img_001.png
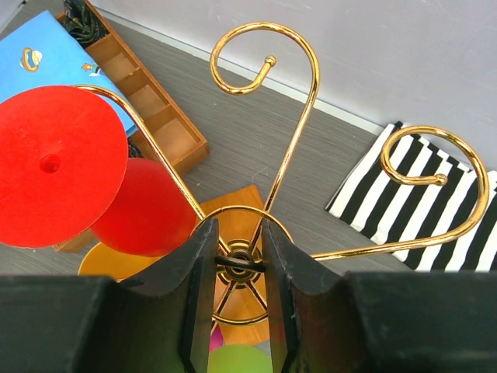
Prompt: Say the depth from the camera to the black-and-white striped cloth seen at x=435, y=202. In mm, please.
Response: It's roughly 478 millimetres from the lens.

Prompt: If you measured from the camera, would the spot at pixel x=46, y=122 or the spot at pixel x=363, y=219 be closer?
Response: The spot at pixel x=46, y=122, I think.

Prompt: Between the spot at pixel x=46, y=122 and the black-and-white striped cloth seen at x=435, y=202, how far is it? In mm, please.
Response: Roughly 523 millimetres.

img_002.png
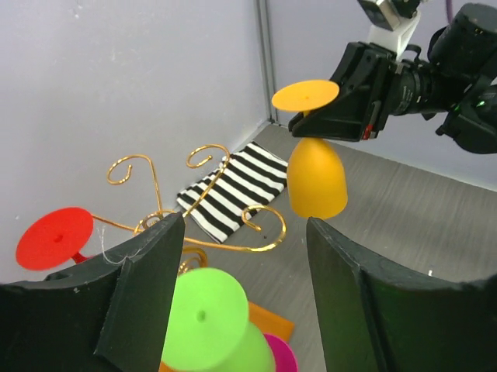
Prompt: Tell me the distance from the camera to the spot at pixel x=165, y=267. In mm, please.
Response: About 119 millimetres from the camera.

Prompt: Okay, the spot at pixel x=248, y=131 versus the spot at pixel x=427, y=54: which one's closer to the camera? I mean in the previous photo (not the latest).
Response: Looks like the spot at pixel x=427, y=54.

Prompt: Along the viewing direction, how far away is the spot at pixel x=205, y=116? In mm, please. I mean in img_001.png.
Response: 519 millimetres or so.

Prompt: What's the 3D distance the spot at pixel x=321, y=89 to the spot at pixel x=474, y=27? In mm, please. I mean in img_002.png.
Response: Somewhere around 149 millimetres.

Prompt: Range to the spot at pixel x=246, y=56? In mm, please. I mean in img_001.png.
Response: Depth: 529 millimetres.

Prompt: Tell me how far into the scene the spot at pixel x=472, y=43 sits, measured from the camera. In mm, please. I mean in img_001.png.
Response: Maybe 340 millimetres.

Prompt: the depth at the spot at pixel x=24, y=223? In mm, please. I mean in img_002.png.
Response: I'd estimate 508 millimetres.

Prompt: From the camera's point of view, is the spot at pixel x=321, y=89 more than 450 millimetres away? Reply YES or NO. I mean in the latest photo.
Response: NO

